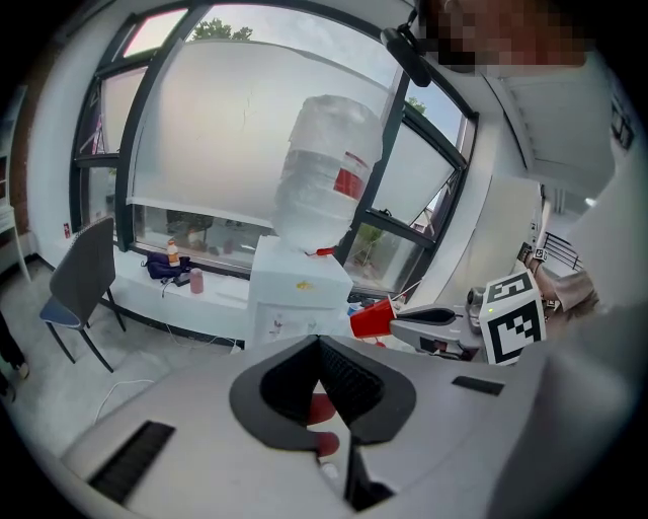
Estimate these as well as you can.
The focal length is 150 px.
Estimate how far from the lens the spot at pixel (x=333, y=121) is.
11.3in.
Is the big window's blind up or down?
It is pulled most of the way down, leaving a gap at the bottom.
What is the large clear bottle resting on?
The white water dispenser
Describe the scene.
A fisheye view shows a bright room with large dark-framed windows and pale walls. A white water dispenser with a big clear bottle stands in the middle, with a grey chair to the left and a second gripper holding a red cup to the right. A person is partly visible at the right side, with the face blurred out.
Tell me the distance from the viewpoint to the dispenser located at (x=299, y=295).
16.0in.
